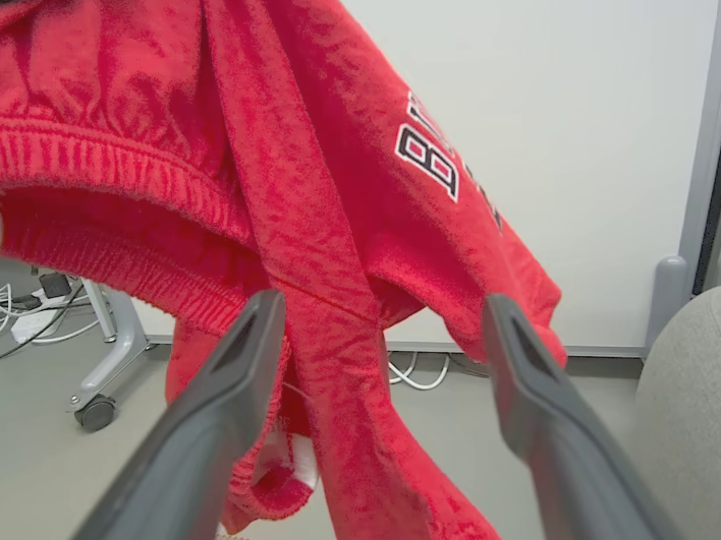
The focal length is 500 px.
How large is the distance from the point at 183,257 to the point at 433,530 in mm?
124

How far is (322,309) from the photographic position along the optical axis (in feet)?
0.513

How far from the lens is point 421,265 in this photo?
15.2cm

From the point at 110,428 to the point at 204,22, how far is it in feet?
2.973

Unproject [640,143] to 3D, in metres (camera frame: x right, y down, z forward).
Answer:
(0.363, -0.165, 0.626)

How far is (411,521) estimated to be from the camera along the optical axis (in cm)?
17.4

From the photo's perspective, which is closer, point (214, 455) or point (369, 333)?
point (214, 455)

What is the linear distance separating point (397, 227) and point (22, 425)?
3.373ft

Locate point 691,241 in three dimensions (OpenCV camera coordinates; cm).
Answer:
(46.6, -4.0, 66.9)

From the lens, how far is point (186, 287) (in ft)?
0.502

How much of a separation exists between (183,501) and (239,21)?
12.3cm

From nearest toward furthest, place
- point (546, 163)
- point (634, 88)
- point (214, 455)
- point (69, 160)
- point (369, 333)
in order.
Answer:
point (214, 455) < point (69, 160) < point (369, 333) < point (634, 88) < point (546, 163)

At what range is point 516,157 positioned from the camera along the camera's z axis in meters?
0.672

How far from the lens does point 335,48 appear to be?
137 mm

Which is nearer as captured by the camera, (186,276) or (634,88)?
(186,276)

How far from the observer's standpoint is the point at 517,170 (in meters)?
0.679

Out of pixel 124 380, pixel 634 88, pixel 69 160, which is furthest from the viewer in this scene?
pixel 124 380

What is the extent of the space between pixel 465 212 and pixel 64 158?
10.3 cm

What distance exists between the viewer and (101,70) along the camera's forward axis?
12.2cm

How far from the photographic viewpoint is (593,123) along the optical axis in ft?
2.062

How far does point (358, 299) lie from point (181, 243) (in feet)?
0.183

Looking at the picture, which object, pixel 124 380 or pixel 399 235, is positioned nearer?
pixel 399 235

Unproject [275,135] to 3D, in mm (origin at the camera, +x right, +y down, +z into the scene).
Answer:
(-24, -38, 145)
